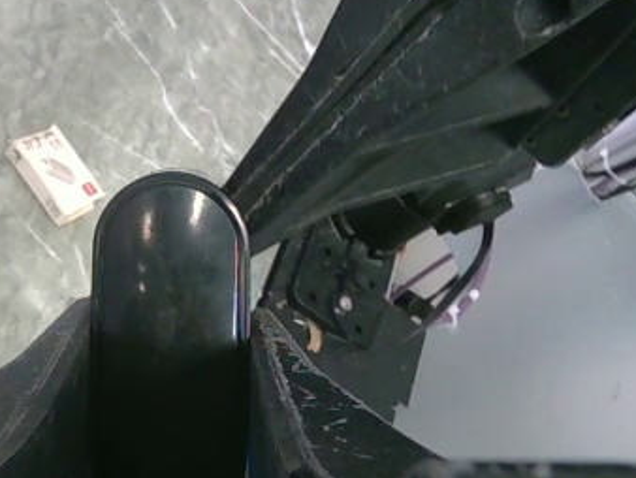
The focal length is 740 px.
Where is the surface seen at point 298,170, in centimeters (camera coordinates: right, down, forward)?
(-0.4, -1.4, 14.9)

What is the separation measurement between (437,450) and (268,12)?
362 millimetres

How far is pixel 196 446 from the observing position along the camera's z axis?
78 mm

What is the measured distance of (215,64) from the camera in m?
0.54

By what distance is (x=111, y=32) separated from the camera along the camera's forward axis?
493 millimetres

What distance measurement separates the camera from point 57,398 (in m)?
0.09

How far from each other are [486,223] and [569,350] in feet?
0.76

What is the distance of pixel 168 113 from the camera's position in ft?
1.62

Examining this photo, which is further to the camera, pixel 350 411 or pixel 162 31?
pixel 162 31

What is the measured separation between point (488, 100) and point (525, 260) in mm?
536

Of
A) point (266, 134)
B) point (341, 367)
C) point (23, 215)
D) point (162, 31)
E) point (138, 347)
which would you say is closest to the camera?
point (138, 347)

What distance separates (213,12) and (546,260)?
365 mm

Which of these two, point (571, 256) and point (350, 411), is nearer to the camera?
point (350, 411)

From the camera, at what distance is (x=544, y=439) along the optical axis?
0.59 meters

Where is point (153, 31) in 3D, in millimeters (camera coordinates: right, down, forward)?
(-118, -150, 517)

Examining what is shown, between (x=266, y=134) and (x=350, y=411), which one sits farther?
(x=266, y=134)

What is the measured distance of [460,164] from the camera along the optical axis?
18.1 centimetres

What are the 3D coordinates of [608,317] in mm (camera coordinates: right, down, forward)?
(262, 71, 714)

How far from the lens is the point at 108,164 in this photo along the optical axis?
44.6 centimetres

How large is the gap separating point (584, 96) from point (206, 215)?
88 mm

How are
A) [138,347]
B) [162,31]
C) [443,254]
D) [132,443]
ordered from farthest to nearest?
[443,254] → [162,31] → [138,347] → [132,443]

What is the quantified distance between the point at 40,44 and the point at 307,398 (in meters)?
0.42

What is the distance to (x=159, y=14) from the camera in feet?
1.73
